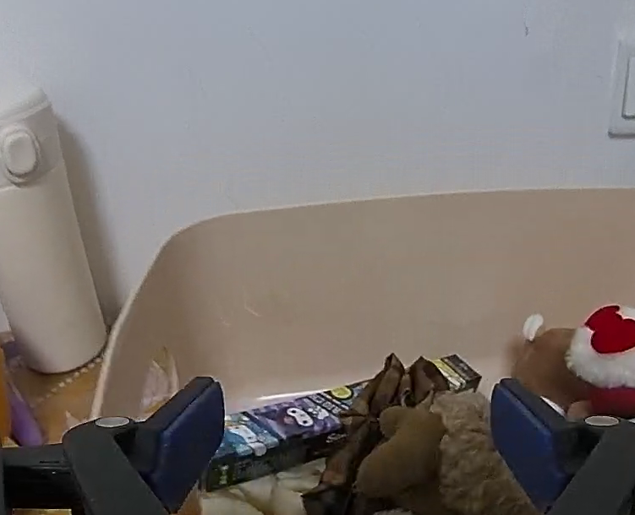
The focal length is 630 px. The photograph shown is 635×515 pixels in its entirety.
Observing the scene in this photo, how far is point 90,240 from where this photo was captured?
1.406ft

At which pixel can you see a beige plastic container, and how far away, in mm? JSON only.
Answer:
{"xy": [445, 207], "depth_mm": 322}

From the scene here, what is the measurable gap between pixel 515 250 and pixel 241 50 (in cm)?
21.2

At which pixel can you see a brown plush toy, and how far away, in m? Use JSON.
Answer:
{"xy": [445, 456], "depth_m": 0.205}

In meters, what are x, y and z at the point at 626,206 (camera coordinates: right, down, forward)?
(0.171, -0.028, 0.321)

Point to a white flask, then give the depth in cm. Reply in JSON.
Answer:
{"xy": [25, 227], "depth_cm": 34.2}

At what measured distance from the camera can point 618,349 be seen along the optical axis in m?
0.22

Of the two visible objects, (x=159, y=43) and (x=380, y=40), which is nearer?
(x=159, y=43)

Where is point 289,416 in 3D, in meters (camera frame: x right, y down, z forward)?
(-0.013, 0.073, 0.284)

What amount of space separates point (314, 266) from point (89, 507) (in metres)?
0.26

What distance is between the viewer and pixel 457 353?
0.36 m

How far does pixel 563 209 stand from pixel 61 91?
12.35 inches

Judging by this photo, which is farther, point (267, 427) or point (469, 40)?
point (469, 40)

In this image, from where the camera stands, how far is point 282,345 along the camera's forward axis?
1.151 ft

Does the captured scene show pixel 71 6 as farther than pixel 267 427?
Yes

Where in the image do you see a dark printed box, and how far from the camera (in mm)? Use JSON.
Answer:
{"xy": [309, 421], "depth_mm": 281}

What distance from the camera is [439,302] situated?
1.137 ft

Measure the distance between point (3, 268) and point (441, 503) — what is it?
28.9cm

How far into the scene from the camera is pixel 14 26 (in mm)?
347

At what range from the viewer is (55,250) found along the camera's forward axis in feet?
1.19

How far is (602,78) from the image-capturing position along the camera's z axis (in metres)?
0.46
